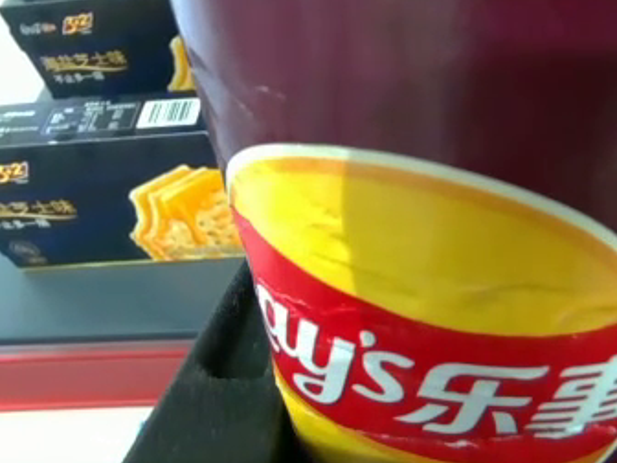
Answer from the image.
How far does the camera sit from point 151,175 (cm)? 33
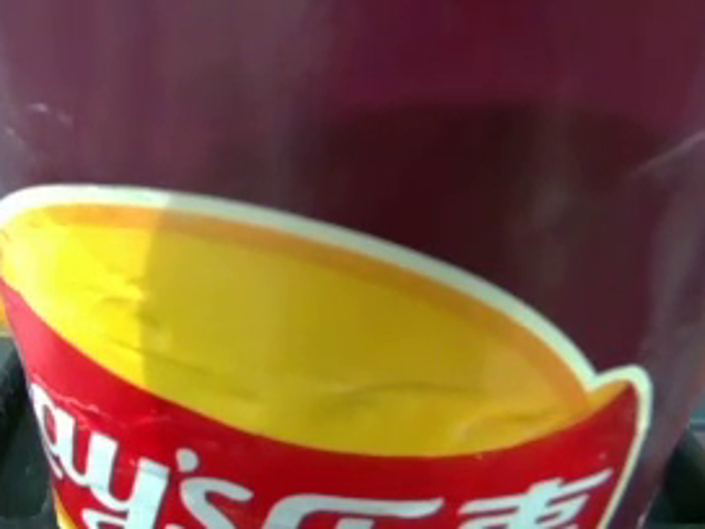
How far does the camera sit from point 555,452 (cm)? 6
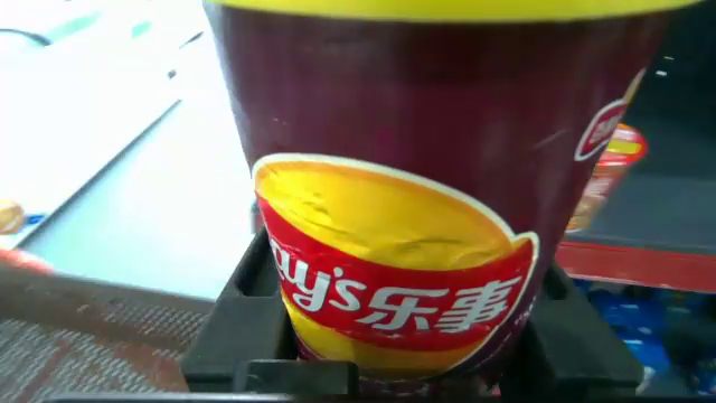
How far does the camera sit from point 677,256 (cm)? 44
